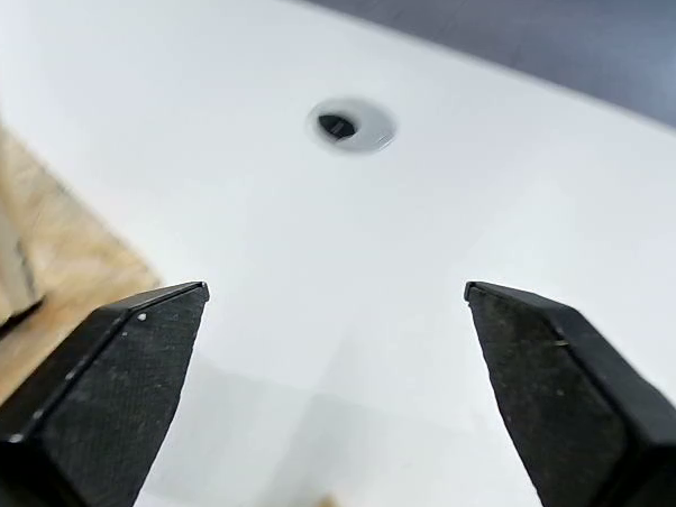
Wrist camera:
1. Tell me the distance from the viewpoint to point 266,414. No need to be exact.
0.13 metres
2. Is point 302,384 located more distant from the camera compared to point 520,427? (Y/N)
Y
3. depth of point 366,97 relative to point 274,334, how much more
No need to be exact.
0.12 metres
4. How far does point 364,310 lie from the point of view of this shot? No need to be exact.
0.16 metres
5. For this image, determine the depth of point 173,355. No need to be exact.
0.08 metres
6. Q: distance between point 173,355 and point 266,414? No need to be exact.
0.06 metres
